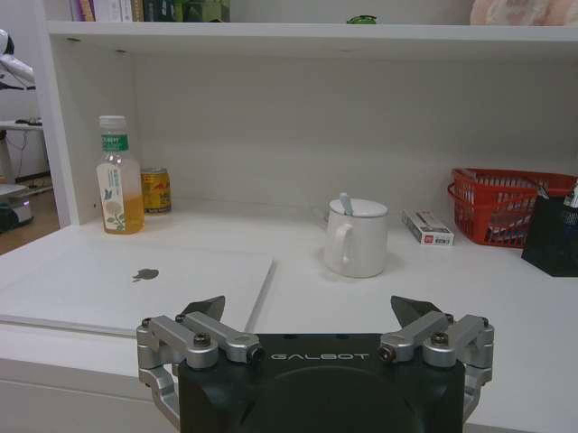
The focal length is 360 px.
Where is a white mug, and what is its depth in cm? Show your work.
Location: (356, 244)
Endpoints: (353, 276), (359, 199)
Size in pixels = √((359 - 353)² + (276 - 199)²) = 77 px
Real size ≈ 11.1 cm
Depth = focal length · real size / size in pixels = 360 · 11.1 / 77 = 51.9 cm
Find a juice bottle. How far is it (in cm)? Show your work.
Location: (117, 169)
Endpoints: (113, 115), (124, 234)
Size in pixels = √((124 - 113)² + (234 - 115)²) = 120 px
Real size ≈ 20.1 cm
Depth = focal length · real size / size in pixels = 360 · 20.1 / 120 = 60.3 cm
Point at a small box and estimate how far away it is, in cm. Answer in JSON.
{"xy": [430, 232], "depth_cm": 63.7}
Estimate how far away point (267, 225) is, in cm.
70.3
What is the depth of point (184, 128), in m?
0.815
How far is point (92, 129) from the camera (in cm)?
67.4
